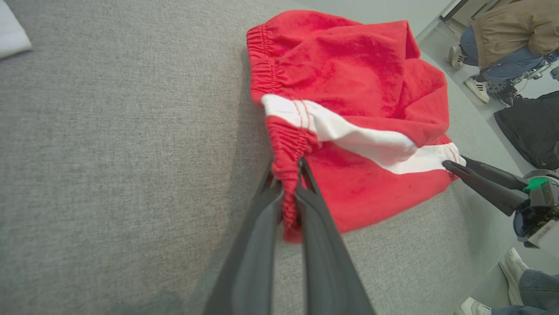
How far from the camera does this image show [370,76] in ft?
0.58

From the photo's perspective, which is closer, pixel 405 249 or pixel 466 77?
pixel 405 249

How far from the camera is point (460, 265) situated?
0.21 metres

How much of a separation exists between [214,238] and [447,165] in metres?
0.26

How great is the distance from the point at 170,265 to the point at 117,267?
0.02m

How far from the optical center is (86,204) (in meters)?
0.10

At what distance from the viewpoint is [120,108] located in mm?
123

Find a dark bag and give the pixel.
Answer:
(528, 131)

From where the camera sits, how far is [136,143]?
119mm

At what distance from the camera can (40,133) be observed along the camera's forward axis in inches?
3.97

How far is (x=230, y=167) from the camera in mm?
137

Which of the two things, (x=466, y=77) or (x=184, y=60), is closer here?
(x=184, y=60)

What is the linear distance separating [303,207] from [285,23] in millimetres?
167

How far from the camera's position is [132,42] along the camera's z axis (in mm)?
148

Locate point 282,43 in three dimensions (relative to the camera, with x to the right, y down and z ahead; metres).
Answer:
(0.003, -0.090, 0.176)

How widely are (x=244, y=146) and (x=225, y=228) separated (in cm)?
5.5

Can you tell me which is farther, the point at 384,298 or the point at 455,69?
the point at 455,69

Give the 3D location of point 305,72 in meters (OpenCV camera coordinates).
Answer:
(0.021, -0.060, 0.162)
